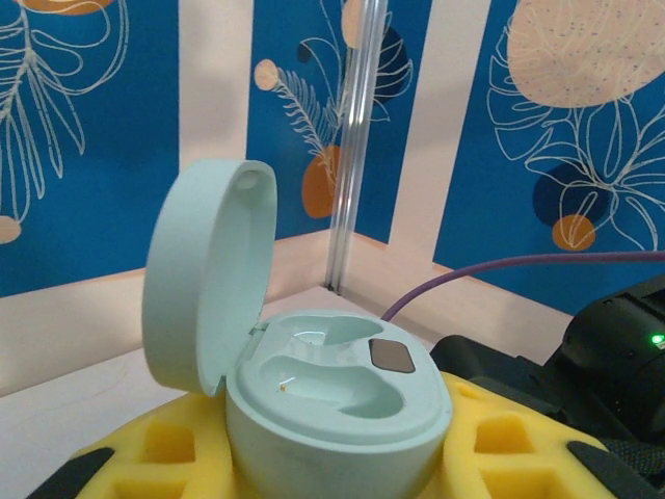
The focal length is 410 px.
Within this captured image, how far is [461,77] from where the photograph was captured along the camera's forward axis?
72.9 cm

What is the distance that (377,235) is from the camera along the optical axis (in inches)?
35.95

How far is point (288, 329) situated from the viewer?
0.093 metres

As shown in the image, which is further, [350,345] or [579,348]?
[579,348]

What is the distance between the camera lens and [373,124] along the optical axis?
0.869 meters

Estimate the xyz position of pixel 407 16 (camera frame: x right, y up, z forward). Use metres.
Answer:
(0.142, 0.444, 0.773)

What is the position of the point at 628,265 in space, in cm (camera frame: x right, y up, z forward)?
(44.3, -2.5, 60.8)

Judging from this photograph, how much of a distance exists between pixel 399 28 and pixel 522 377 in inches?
30.39

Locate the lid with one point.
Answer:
[208, 282]

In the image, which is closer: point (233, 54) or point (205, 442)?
point (205, 442)

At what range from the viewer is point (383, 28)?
0.811 meters

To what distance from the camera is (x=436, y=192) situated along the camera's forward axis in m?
0.800

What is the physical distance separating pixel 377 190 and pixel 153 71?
1.625ft

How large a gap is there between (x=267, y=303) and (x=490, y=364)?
0.714 metres

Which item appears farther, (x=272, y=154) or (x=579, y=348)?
(x=272, y=154)

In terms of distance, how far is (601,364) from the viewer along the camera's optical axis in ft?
0.644

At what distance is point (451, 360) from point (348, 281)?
2.640ft

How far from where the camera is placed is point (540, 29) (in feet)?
2.082
